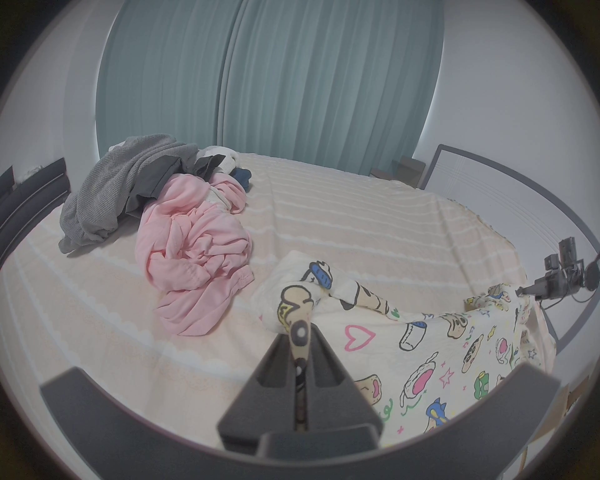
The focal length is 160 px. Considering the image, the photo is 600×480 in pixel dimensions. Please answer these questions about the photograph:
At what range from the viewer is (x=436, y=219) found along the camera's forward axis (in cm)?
54.0

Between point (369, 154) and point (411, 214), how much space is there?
0.997 meters

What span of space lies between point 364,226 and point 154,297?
0.445m

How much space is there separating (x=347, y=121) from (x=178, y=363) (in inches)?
59.62

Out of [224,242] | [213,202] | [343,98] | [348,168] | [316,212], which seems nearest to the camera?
[224,242]

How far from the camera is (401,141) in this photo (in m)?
1.221

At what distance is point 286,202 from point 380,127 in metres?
1.358

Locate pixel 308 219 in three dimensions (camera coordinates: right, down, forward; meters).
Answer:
(0.022, -0.049, 0.379)

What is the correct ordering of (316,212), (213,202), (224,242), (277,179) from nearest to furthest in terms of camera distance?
(224,242) → (213,202) → (316,212) → (277,179)

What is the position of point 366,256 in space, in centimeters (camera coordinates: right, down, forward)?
(13.1, 3.2, 30.0)

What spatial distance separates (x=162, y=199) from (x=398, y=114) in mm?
1744

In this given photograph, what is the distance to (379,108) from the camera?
103.3 cm

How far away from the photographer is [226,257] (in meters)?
0.192

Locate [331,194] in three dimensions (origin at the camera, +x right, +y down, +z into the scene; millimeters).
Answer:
(114, -162, 562)

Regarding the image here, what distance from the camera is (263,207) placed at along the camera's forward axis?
14.81 inches

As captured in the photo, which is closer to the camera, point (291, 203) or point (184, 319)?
point (184, 319)

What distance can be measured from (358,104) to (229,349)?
5.084 ft

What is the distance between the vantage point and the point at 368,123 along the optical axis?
1094mm

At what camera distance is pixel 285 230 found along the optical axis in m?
0.321

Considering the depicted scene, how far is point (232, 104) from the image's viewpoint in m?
0.948

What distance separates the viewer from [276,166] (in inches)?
30.03

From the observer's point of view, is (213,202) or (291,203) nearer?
(213,202)

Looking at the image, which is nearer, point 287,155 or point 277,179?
point 277,179
